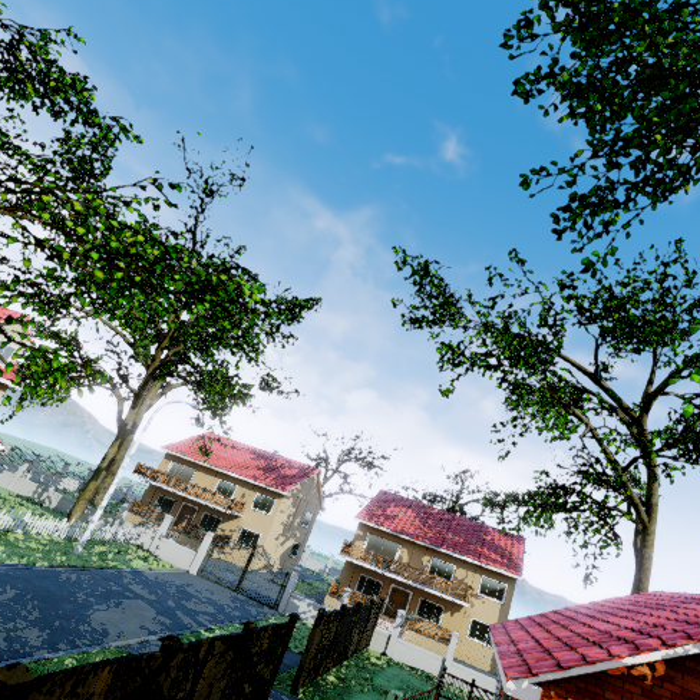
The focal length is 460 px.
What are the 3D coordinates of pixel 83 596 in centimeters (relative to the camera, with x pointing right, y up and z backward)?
(-995, -939, -1801)

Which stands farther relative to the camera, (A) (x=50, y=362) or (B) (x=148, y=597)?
(B) (x=148, y=597)

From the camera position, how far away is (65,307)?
1495 inches

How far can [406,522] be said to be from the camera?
3741 centimetres

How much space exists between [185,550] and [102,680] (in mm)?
25306

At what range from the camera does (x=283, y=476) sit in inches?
1677

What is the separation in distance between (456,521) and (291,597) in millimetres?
17703

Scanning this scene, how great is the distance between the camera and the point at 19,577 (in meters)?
17.7

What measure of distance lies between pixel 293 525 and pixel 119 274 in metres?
42.3

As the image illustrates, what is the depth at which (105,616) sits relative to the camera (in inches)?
656

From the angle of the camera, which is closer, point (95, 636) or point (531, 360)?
point (95, 636)

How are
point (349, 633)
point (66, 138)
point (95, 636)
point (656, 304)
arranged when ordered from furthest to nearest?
point (656, 304), point (66, 138), point (349, 633), point (95, 636)

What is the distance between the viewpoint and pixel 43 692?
5.88 metres

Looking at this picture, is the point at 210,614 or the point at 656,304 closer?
the point at 210,614

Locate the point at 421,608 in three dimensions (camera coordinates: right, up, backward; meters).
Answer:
(5.49, -19.70, -33.54)

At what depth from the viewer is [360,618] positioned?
21.4 meters

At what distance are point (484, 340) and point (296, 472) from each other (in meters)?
26.3

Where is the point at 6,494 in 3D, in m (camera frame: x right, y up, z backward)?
(-23.01, -9.92, -33.02)

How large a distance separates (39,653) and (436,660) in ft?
62.4

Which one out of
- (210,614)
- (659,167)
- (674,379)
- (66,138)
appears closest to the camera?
(659,167)

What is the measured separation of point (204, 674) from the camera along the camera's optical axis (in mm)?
9309

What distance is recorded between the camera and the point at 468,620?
32356mm

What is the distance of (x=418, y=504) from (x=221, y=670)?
33.7 meters
